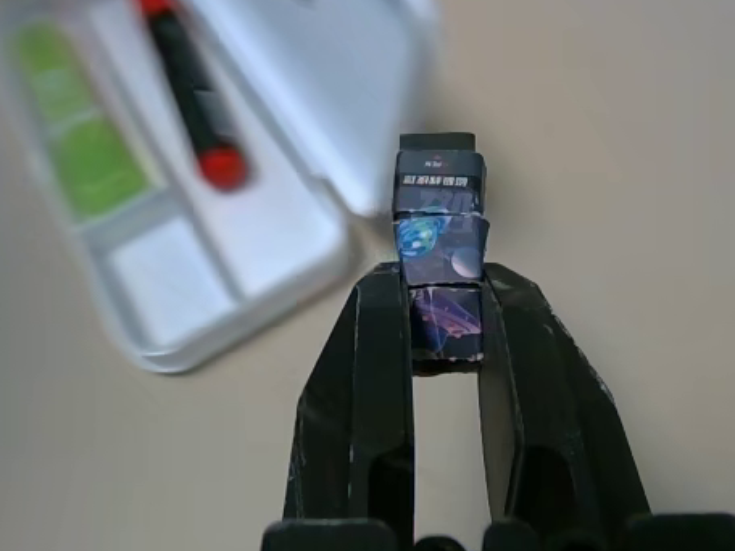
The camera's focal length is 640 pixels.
1. depth from camera for the surface at 134,53
(in mm) Number only.
292
2. depth from camera for the surface at 79,205
(in mm) Number only.
256
3. depth from camera for the surface at 503,139
(in mm) Number only.
262
4. depth from camera for the surface at 155,397
(in mm) Number only.
219
5. depth from camera for the surface at 671,253
(in mm) Number only.
236
